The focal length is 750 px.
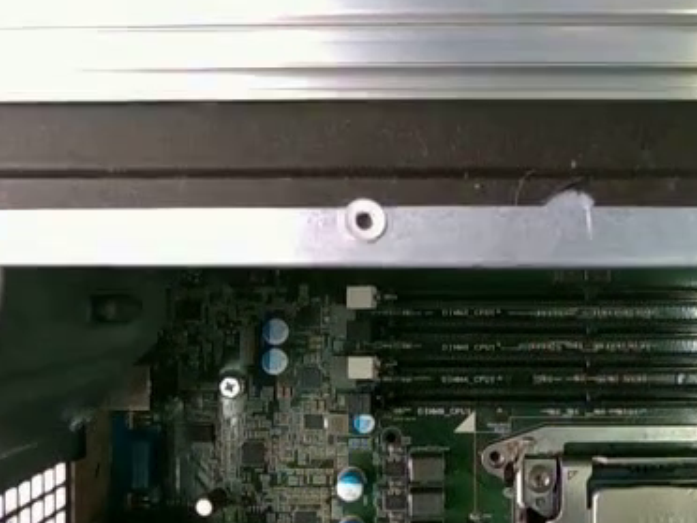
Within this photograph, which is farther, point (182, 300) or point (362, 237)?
point (182, 300)

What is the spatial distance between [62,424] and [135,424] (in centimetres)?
6.9

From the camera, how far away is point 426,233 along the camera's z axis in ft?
0.272

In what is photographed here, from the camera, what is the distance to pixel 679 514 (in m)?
0.215

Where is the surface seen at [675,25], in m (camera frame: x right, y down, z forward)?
(0.116, -0.084, 0.255)

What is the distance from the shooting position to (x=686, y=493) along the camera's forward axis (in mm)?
214

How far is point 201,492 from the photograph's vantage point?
233 mm

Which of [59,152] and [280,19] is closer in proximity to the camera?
[59,152]

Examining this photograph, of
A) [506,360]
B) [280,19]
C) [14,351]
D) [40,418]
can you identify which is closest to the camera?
[14,351]

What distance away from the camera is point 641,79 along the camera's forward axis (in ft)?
0.850

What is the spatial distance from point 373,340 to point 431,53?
0.110 meters

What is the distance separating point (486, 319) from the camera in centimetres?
22.7

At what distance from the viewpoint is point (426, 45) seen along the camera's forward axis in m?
0.264

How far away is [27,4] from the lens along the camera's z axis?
0.271 metres

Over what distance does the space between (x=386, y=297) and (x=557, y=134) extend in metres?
0.148

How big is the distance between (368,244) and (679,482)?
178 millimetres

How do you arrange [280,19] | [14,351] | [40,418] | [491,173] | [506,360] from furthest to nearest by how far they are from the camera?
1. [280,19]
2. [506,360]
3. [40,418]
4. [14,351]
5. [491,173]

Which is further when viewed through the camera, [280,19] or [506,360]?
[280,19]

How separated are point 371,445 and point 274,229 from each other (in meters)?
0.159

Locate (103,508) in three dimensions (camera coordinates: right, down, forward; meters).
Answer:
(-0.070, 0.071, 0.217)

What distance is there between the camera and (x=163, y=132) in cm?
8.4

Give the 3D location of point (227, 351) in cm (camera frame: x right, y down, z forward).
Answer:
(-3.7, 2.8, 23.5)
